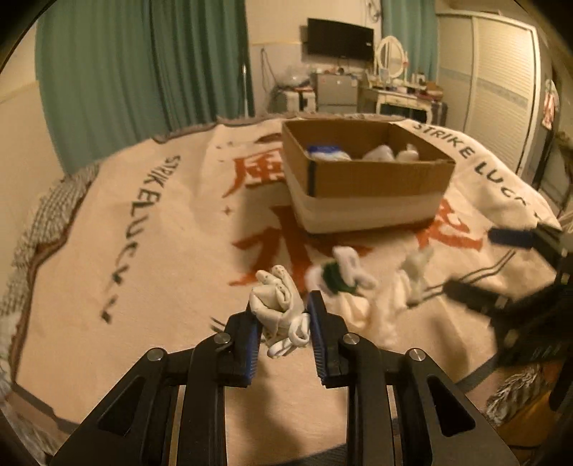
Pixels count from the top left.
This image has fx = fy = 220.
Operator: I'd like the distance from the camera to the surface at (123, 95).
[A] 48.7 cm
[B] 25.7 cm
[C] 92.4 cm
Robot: [C]
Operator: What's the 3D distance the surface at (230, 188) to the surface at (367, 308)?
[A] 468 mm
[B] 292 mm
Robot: [B]
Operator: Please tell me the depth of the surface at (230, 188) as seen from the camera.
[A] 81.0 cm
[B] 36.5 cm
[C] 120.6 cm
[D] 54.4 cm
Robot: [B]
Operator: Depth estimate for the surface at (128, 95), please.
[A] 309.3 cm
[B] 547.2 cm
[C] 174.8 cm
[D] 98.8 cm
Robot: [D]
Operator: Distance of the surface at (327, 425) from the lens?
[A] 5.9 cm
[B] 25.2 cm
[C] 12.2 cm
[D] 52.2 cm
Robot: [C]
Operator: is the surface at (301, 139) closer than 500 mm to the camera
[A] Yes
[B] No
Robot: [A]
